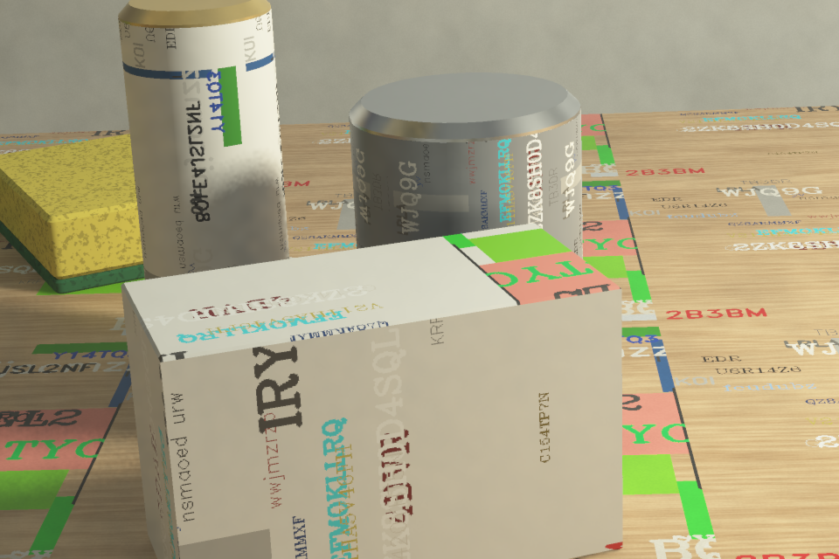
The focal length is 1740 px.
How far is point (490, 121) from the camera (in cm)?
52.5
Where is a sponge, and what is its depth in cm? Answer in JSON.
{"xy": [73, 212], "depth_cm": 71.6}
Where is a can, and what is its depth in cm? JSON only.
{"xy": [204, 134], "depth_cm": 59.5}
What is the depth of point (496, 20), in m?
1.15
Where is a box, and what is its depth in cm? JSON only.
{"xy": [383, 403], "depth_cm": 45.9}
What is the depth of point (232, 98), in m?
0.59
